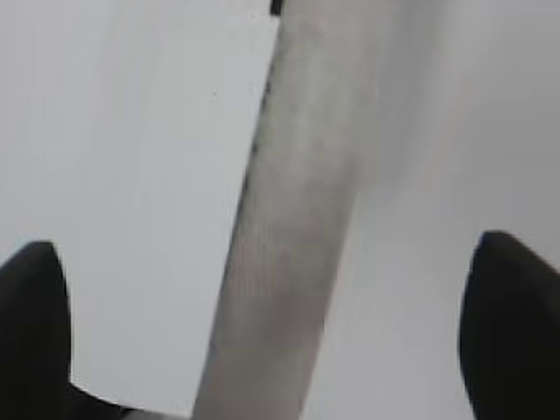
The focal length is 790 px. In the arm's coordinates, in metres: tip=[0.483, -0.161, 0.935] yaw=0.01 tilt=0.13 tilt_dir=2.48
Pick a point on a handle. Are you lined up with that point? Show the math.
Handle: at (313, 102)
Going straight down, the gripper lands at: (272, 270)
Gap right in the image ≈ 0.005 m
Gap up in the image ≈ 0.028 m
Image right, in the arm's axes = (cos(yaw), sin(yaw)) = (cos(0.01), sin(0.01)) = (1.000, 0.010)
Image up, in the arm's axes = (-sin(yaw), cos(yaw)) = (-0.010, 1.000)
Move = gap right · image right + gap up · image up = 0.005 · (1.000, 0.010) + 0.028 · (-0.010, 1.000) = (0.005, 0.028) m
Goal = tip + move = (0.483, -0.161) + (0.005, 0.028) = (0.488, -0.133) m
Distance to move = √(0.005² + 0.028²) = 0.028 m
Lined up (within 0.02 m)? 0.028 ≥ 0.02, so no
